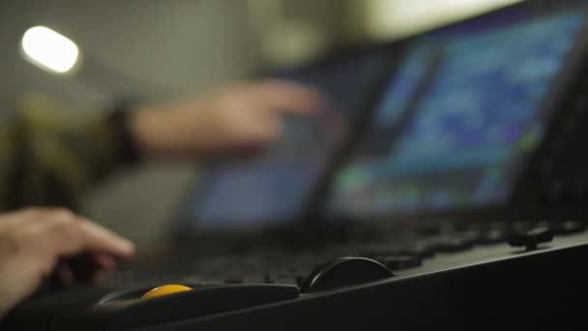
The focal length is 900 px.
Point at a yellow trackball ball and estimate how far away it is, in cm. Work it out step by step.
Pixel: (165, 290)
Edge pixels: (141, 297), (190, 287)
Apparent span = sqrt((190 - 141)^2 + (297 - 287)^2) = 50 px
True span: about 4.0 cm
Distance = focal length * true span / apparent span = 900 * 4.0 / 50 = 72.0 cm
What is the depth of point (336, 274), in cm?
74.1
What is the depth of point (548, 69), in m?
1.024
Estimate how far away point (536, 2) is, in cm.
108.6
